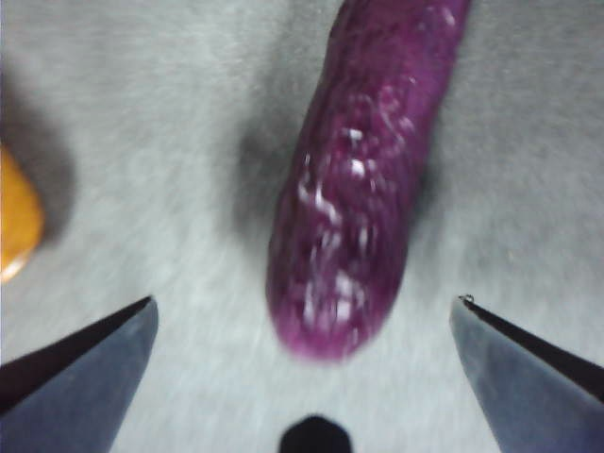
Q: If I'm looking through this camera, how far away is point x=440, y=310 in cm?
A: About 15.3 centimeters
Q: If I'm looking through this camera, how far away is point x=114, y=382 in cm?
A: About 10.4 centimeters
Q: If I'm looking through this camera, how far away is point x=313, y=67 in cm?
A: About 14.5 centimeters
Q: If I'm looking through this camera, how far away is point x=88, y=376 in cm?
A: About 9.3 centimeters
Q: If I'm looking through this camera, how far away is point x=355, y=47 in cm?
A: About 12.0 centimeters
